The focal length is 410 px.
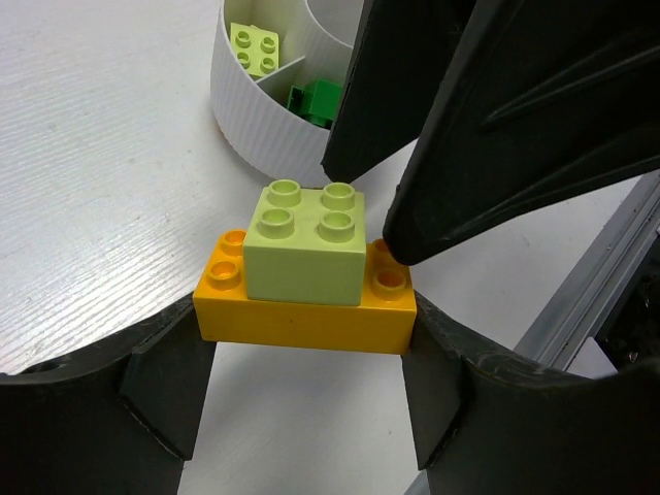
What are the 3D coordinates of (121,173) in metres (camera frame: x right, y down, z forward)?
(-0.140, -0.054, 0.280)

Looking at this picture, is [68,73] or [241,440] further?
[68,73]

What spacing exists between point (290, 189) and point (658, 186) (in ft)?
2.03

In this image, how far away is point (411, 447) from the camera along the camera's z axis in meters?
0.29

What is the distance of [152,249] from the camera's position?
0.27 m

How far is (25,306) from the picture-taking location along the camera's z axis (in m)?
0.24

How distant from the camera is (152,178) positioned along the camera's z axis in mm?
286

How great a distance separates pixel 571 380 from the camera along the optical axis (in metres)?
0.07

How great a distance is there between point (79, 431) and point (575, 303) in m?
0.45

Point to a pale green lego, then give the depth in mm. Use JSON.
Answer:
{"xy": [307, 242], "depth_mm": 103}

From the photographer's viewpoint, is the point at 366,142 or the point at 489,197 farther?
the point at 366,142

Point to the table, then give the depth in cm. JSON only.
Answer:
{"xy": [93, 205], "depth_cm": 26.7}

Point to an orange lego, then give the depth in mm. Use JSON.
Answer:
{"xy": [304, 314], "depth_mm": 114}

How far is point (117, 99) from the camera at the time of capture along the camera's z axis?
0.968ft

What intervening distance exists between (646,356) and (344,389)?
1.083 feet

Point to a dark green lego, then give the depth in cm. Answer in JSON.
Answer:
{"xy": [322, 101], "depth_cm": 22.7}

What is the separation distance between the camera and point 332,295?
0.359 ft

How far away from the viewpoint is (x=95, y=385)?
0.222ft

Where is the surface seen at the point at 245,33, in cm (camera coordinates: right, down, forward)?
(-4.9, -13.9, 25.6)

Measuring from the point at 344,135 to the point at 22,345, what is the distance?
22.0 cm

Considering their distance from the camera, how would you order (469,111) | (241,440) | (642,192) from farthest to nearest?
(642,192) → (241,440) → (469,111)
